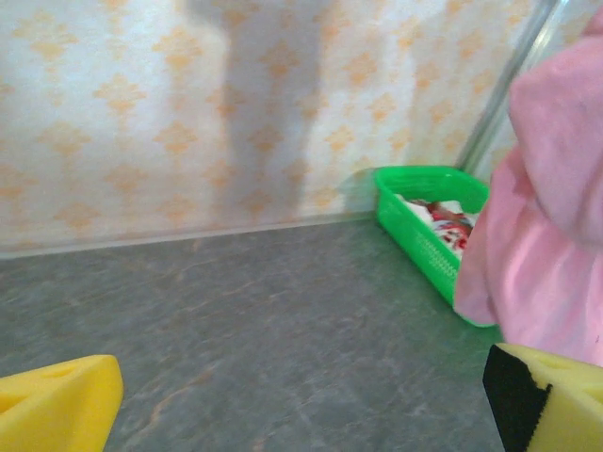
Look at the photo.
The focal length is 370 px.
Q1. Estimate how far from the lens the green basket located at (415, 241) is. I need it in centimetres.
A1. ~65.0 centimetres

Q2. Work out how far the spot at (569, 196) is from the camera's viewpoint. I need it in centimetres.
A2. ~22.7 centimetres

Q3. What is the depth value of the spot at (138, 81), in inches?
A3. ~18.7 inches

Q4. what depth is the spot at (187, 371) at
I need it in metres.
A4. ~0.435 metres

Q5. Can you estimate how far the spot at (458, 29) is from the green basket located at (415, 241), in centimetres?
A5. ~36.7 centimetres

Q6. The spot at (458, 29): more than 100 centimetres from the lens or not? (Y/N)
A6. N

